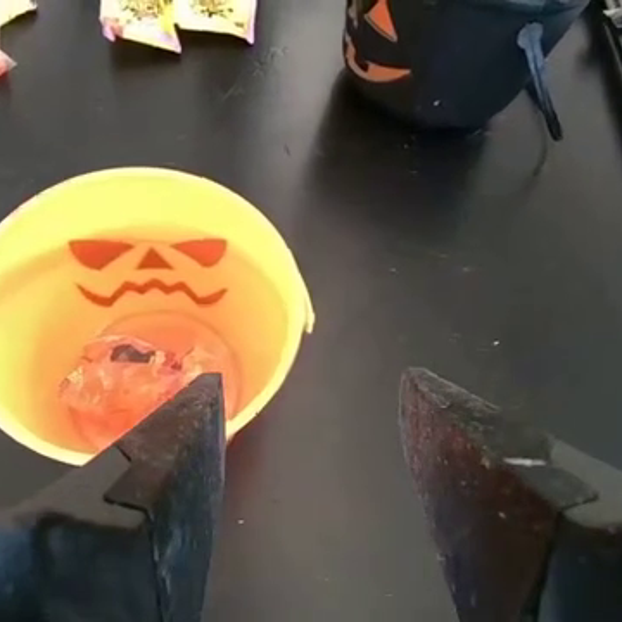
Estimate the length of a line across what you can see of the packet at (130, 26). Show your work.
Actual span ≈ 6.1 cm
Opposite edges: (102, 26), (175, 26)
Apparent span = 175 − 102 = 73 px
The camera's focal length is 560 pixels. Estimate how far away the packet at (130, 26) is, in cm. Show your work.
Depth = focal length × actual span ÷ apparent span = 560 × 6.1 ÷ 73 = 46.8 cm
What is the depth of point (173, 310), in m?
0.360
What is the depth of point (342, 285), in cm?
38.5
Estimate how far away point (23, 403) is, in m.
0.259
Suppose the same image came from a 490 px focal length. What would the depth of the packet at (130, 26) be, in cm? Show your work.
Depth = focal length × actual span ÷ apparent span = 490 × 6.1 ÷ 73 = 40.9 cm
